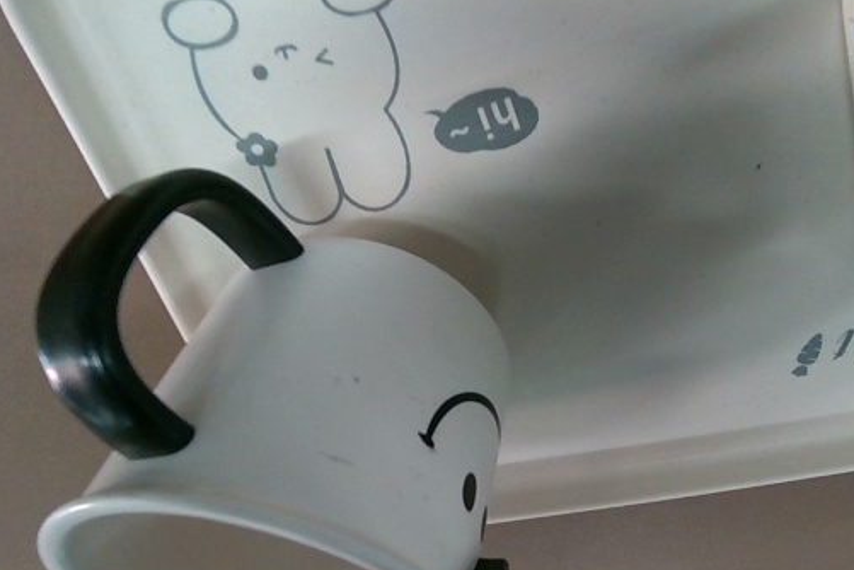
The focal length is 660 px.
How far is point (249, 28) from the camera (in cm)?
16.3
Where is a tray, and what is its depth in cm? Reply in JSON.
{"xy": [600, 127], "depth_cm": 17.7}
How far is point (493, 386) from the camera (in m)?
0.17
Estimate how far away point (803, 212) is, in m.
0.19
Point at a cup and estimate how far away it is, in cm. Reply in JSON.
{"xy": [299, 480], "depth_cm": 11.3}
